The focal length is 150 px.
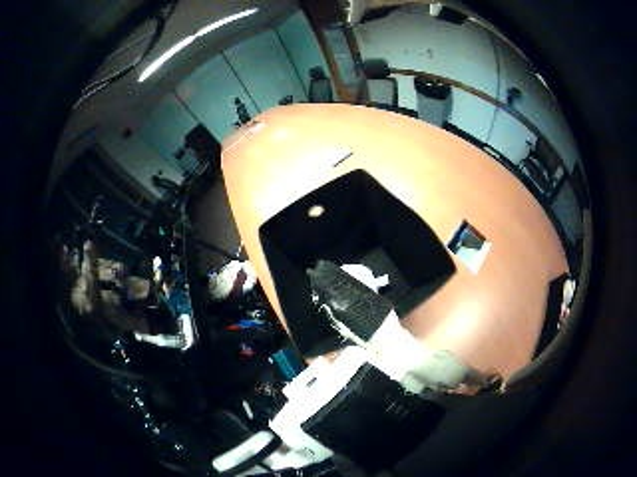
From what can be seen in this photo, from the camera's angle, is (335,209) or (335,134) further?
(335,134)

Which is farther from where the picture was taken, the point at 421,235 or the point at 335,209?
the point at 335,209

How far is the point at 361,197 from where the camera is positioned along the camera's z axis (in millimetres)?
375

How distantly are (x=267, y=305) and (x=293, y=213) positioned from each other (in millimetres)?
1130

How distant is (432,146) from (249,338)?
1.491 metres

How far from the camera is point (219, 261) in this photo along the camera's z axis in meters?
1.838

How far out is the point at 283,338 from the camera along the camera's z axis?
111.0 cm

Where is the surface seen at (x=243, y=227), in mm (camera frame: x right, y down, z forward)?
(-401, -43, 784)

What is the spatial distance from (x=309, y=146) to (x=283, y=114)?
3.979 ft

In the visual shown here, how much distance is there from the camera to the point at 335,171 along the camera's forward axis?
2.412 feet

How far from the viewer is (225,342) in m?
0.547

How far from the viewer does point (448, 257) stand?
0.174 metres

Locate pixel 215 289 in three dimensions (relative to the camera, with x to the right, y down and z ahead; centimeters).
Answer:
(-89.4, 48.4, 114.0)

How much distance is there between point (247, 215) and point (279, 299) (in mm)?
705

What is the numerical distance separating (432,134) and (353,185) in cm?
86.0

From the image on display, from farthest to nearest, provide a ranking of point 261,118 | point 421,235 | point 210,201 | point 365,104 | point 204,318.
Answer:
point 210,201 → point 261,118 → point 365,104 → point 204,318 → point 421,235

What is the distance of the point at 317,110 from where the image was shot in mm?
1280

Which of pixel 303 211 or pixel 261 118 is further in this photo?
pixel 261 118

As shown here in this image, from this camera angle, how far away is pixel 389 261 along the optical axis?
45.4cm

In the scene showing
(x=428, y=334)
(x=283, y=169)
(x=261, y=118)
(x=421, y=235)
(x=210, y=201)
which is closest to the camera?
(x=421, y=235)

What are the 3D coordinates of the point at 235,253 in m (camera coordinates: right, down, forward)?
(-1.021, 0.232, 1.766)

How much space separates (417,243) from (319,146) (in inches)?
35.55

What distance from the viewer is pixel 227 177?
3.916 feet
